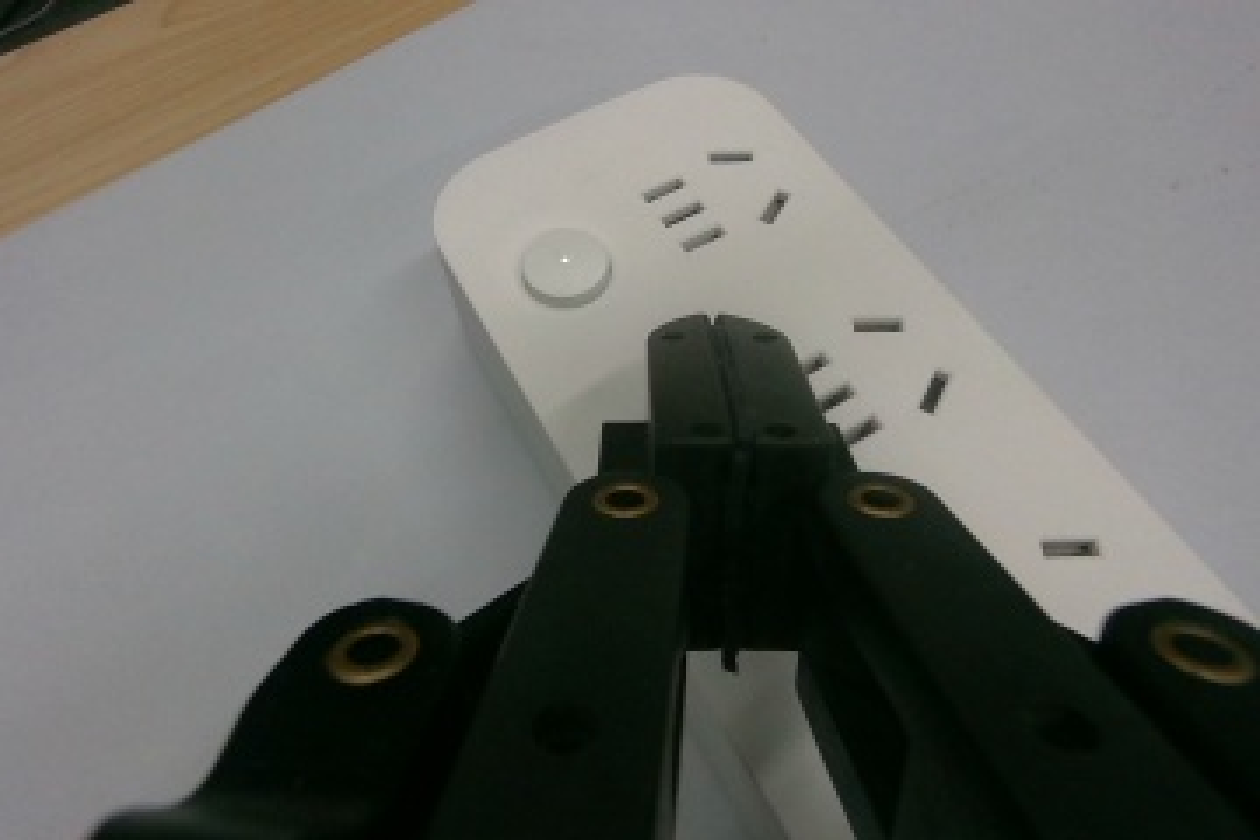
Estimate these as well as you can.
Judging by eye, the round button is 12.4 cm from the camera.
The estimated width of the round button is 1.5 cm.
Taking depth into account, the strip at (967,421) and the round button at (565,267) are 6.7 cm apart.
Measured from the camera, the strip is 11.3 cm away.
